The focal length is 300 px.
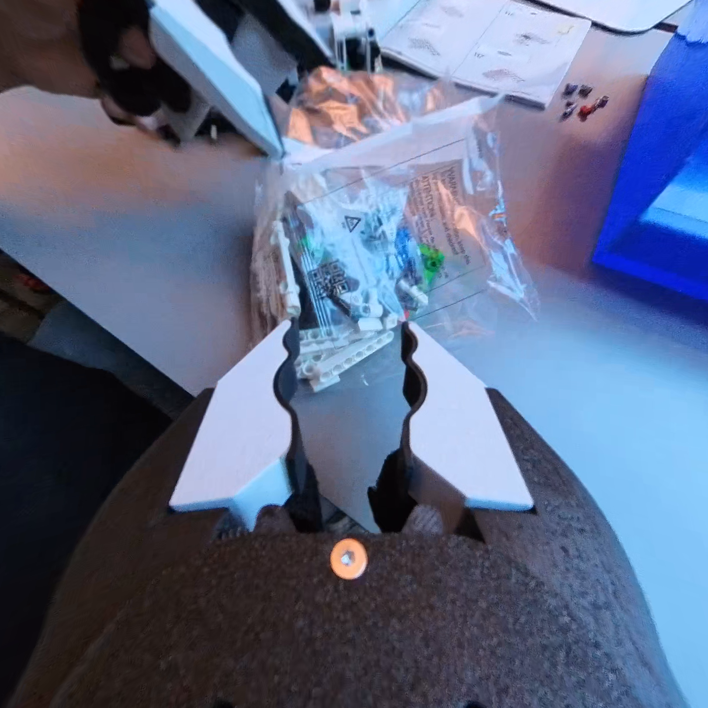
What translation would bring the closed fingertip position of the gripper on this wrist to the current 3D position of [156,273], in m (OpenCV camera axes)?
(-0.145, -0.045, 0.067)

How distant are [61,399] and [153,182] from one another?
0.190 meters

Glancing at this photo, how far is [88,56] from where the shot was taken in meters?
0.142

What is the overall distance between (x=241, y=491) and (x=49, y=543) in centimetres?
17.5

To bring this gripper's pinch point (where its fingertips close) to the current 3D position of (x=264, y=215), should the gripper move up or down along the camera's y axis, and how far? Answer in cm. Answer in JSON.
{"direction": "up", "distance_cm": 6.2}

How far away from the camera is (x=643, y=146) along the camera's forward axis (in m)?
0.211

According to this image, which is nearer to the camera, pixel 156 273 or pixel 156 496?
pixel 156 496

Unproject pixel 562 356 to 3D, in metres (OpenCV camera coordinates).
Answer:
(0.130, 0.002, 0.184)

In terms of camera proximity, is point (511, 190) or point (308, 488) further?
point (511, 190)

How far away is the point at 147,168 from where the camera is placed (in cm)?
26.4

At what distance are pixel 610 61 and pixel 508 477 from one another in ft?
1.536

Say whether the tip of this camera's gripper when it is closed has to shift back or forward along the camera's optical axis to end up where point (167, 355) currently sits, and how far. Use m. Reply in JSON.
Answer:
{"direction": "forward", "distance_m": 0.040}

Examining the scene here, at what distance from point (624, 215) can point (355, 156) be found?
17.3 cm

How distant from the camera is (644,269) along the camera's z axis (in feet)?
0.601

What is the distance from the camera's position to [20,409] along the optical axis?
0.185 metres

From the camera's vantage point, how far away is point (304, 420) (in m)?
0.174

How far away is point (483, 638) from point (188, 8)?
223 mm

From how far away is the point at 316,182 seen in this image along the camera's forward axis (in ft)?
0.464

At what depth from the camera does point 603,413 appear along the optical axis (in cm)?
17.0

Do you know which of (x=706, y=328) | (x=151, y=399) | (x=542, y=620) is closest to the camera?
(x=542, y=620)

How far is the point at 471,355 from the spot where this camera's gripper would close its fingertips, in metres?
0.084

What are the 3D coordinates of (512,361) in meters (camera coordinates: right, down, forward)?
(0.099, 0.004, 0.185)

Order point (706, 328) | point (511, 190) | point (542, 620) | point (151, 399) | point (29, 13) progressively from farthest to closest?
point (151, 399) > point (511, 190) > point (706, 328) > point (29, 13) > point (542, 620)

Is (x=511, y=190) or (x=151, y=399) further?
(x=151, y=399)

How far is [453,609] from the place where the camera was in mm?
44

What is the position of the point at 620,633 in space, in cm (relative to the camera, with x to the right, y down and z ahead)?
(4.0, 4.2, 4.5)

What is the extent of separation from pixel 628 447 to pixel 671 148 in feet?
0.529
